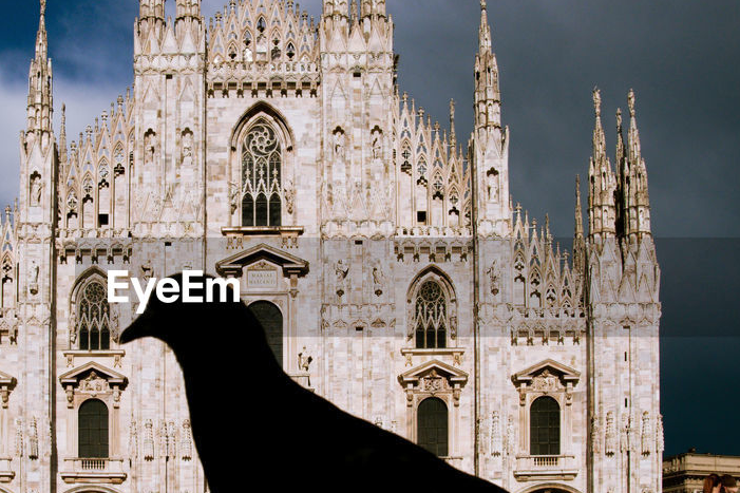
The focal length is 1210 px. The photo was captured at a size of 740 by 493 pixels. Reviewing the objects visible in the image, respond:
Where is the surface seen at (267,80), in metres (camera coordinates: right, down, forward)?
(-2.83, -4.57, 33.49)

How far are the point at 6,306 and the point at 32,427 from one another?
3.35 metres

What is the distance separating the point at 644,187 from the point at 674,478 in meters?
43.4

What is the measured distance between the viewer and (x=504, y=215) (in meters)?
32.8

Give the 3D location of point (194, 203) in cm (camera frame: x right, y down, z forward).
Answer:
(-472, -117, 3251)

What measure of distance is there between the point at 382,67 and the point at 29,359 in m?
12.3

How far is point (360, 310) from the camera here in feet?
105

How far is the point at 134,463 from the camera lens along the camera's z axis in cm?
3060

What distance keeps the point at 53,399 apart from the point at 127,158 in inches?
272

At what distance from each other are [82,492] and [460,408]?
10.1 metres

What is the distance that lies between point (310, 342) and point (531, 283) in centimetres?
610

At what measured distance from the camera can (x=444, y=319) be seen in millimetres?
32669

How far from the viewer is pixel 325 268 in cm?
3235

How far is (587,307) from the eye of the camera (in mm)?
32494

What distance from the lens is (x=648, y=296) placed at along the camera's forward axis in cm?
3221

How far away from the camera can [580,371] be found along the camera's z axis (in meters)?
32.2

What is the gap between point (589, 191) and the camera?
33.6 m

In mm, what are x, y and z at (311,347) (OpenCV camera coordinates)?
(-1534, 2677, 31968)
